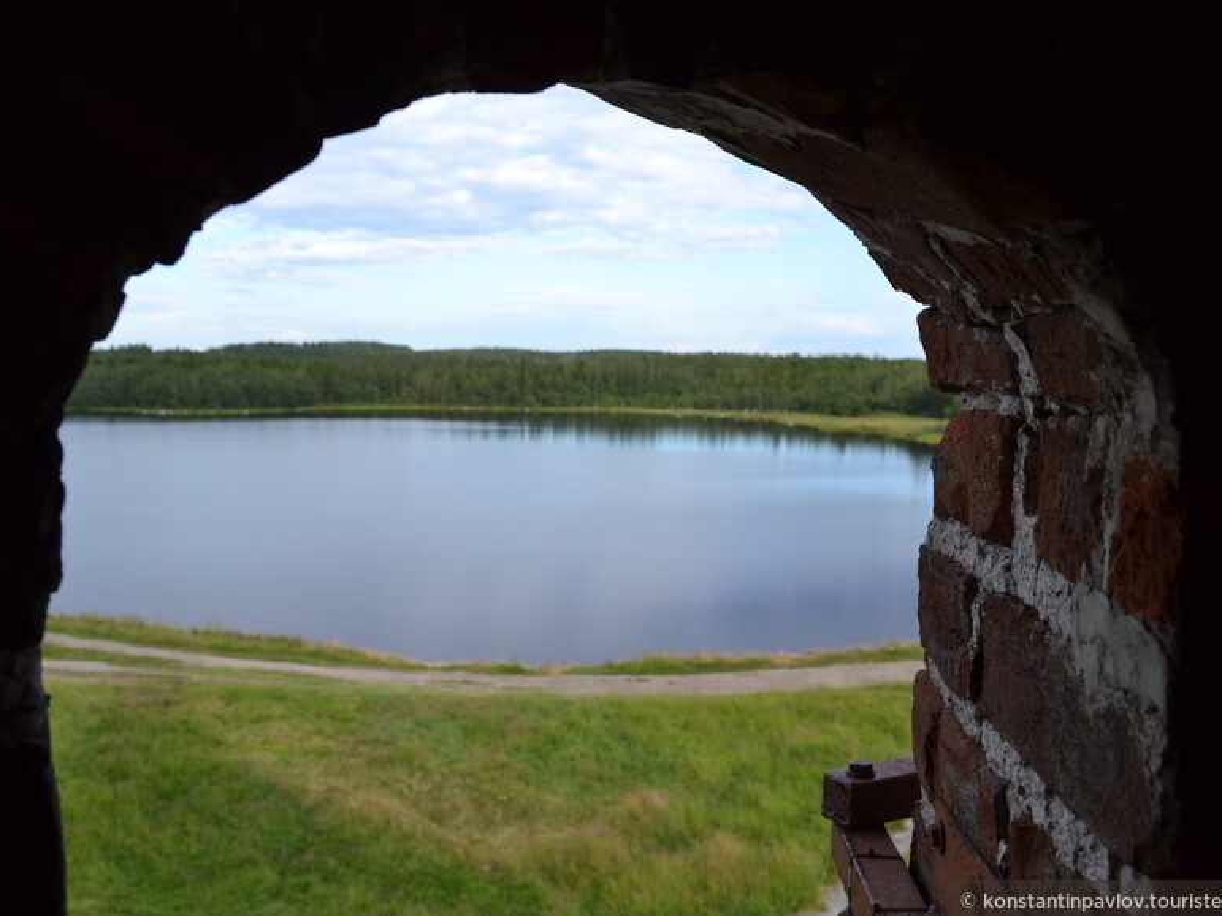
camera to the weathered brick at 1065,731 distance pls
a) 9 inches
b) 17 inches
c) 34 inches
c

